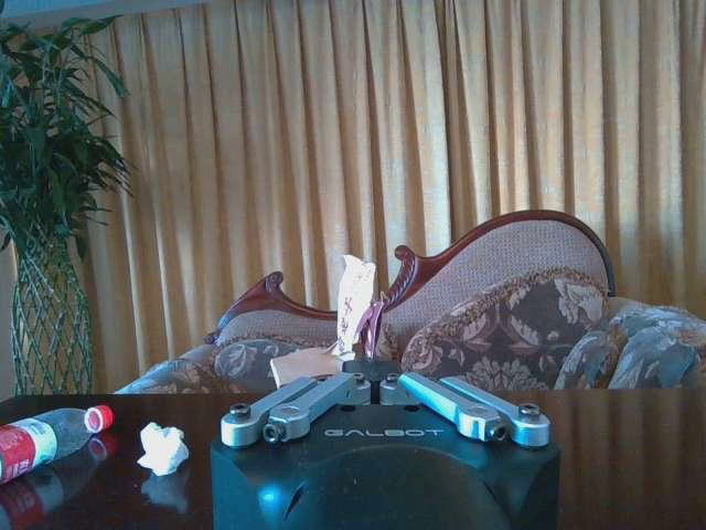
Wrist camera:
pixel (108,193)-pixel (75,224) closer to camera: pixel (75,224)
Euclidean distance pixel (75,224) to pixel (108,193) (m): 0.6
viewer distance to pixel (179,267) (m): 2.5
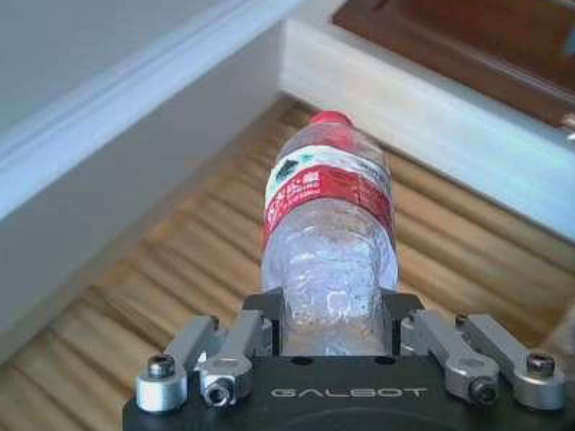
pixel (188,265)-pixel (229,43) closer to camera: pixel (229,43)
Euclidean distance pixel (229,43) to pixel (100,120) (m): 0.5
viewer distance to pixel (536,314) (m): 1.9
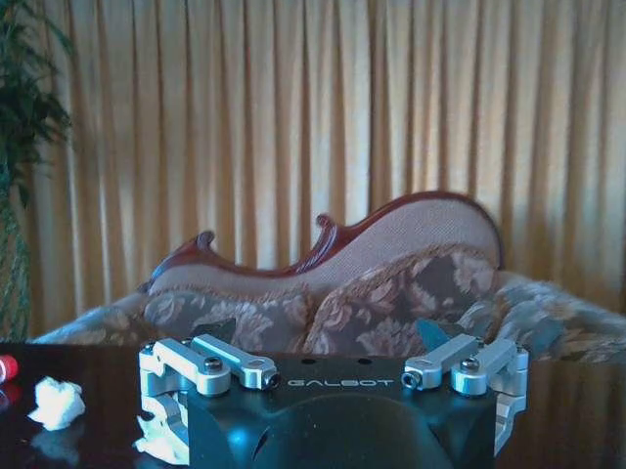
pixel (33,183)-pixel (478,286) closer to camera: pixel (478,286)
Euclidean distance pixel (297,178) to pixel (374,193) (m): 0.5
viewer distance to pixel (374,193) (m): 2.3
